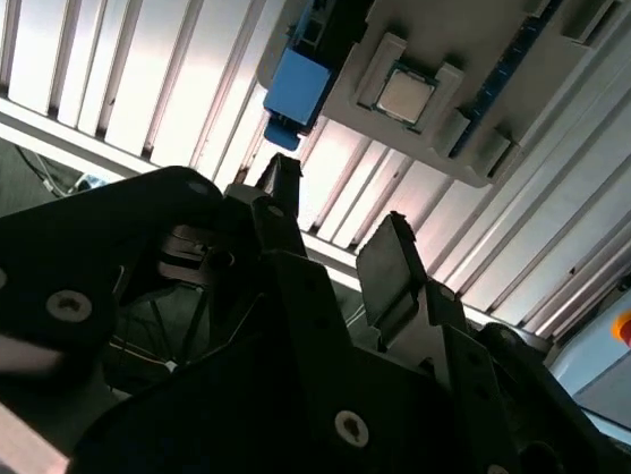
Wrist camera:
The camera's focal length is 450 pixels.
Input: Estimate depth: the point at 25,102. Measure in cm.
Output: 35.8
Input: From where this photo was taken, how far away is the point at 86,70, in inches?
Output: 13.6
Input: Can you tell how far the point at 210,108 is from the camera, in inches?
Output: 14.1
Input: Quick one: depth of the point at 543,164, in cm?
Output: 37.5
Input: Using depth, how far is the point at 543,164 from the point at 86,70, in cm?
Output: 37.6
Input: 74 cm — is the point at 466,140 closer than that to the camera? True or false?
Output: true
